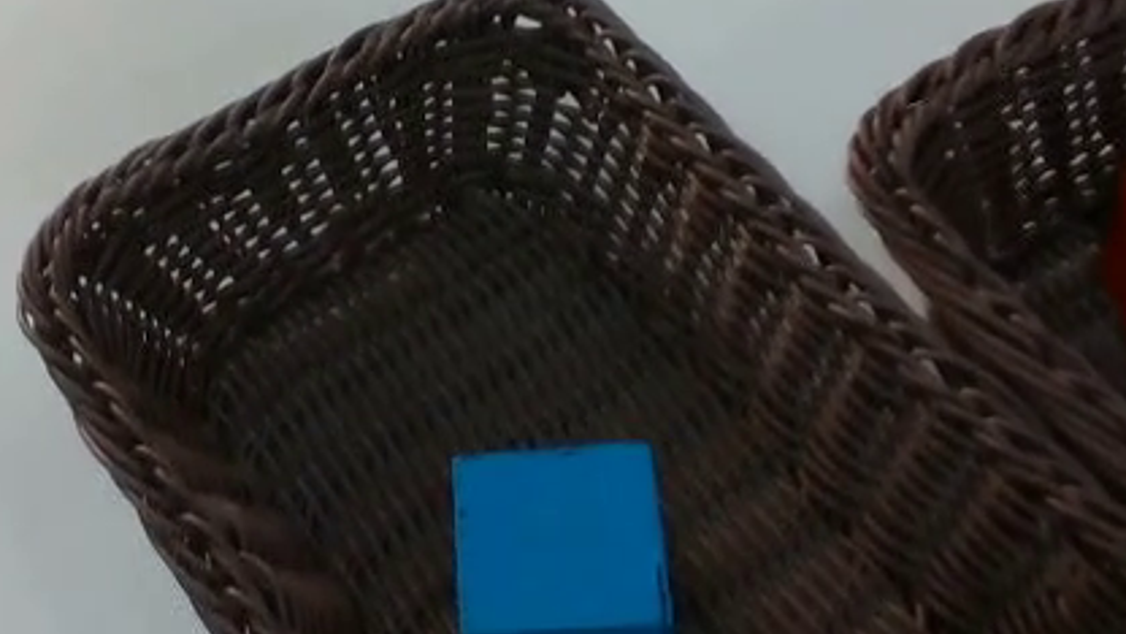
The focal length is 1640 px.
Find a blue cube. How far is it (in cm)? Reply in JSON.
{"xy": [558, 532], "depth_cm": 39.6}
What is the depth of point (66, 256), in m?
0.456
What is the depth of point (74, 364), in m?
0.439
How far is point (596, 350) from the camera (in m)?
0.484
